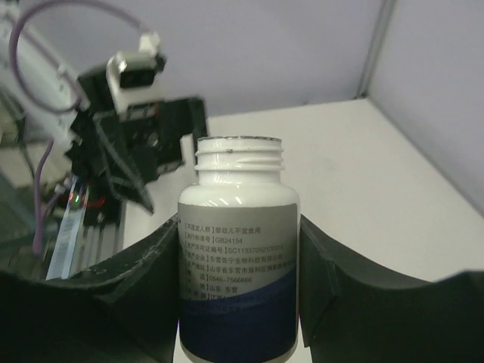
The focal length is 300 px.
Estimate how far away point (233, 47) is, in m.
0.792
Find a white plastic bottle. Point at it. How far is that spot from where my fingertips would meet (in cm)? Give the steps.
Where the fingertips would meet: pixel (240, 218), depth ≈ 14.9 cm
White plastic bottle: pixel (239, 215), depth ≈ 9.8 cm
Forward = object depth - fingertip depth = 9.8 - 14.9 = -5.1 cm
Right of the fingertips ≈ 0.0 cm
Down from the fingertips ≈ -0.7 cm
Straight-line distance = √(forward² + right² + down²) = √((-5.1)² + 0.0² + (-0.7)²) = 5.1 cm
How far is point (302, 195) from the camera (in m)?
0.631
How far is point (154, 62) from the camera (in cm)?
33.6
